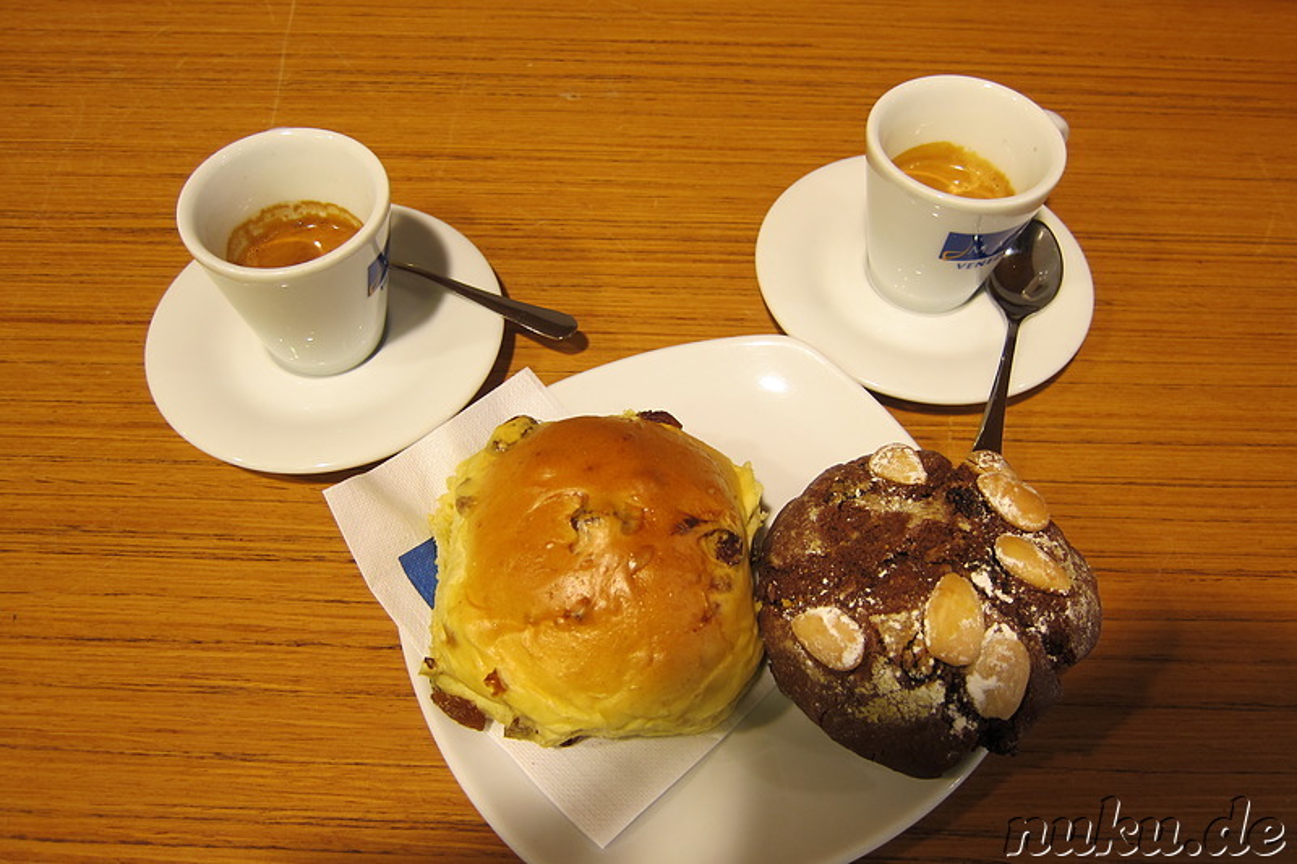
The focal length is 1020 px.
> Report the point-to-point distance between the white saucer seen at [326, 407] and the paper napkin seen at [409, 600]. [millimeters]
Going straight from the white saucer seen at [326, 407] to the paper napkin seen at [409, 600] covers 80mm.
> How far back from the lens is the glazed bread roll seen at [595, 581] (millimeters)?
By my estimate, the glazed bread roll seen at [595, 581] is 269mm from the camera.
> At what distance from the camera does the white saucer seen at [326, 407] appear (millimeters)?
The estimated depth of the white saucer seen at [326, 407] from the camera is 346mm.
